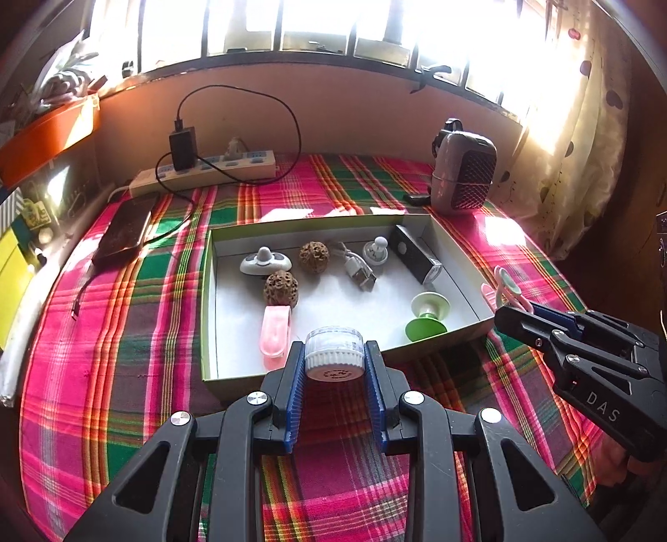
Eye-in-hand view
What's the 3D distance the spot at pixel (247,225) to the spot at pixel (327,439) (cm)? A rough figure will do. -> roughly 19cm
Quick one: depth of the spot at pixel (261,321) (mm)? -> roughly 196mm
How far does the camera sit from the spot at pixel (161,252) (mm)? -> roughly 238mm
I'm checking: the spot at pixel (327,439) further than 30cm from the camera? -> nope
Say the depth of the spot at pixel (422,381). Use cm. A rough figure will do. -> roughly 18cm
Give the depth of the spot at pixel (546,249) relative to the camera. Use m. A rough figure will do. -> roughly 0.62m
